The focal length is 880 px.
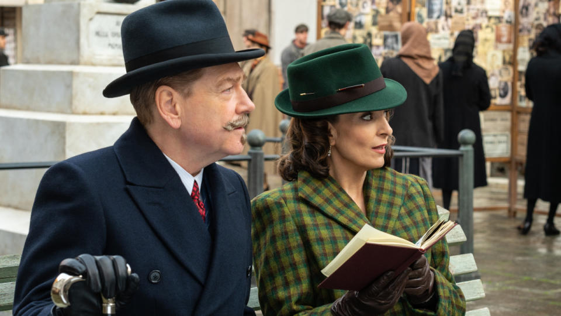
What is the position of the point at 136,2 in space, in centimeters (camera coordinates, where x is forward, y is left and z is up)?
(646, 106, 114)

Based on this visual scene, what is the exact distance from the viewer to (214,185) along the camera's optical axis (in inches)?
103

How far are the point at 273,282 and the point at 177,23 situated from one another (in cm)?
95

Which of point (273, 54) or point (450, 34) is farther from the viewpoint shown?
point (273, 54)

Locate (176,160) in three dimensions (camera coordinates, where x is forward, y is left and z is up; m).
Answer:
(2.49, 0.29, -0.01)

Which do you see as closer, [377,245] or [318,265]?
[377,245]

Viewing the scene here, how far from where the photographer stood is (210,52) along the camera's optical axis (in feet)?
8.01

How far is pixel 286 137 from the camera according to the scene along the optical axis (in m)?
3.27

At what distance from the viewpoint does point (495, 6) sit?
34.7 feet

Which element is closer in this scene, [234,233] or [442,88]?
[234,233]

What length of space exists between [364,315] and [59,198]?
96 cm

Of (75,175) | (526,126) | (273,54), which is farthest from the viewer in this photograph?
(273,54)

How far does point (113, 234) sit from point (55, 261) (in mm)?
188

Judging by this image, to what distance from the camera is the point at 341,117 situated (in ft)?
9.96

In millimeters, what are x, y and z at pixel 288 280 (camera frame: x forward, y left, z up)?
(2877, -28, -398)

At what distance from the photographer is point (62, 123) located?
19.2ft

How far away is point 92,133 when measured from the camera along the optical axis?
5902 mm

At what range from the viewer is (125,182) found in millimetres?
2395

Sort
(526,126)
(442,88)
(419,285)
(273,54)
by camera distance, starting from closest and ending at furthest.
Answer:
(419,285), (442,88), (526,126), (273,54)

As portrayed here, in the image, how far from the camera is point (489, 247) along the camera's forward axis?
862cm

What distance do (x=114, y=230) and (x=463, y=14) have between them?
349 inches

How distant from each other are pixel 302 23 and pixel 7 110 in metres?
7.46

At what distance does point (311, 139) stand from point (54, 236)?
1161 mm
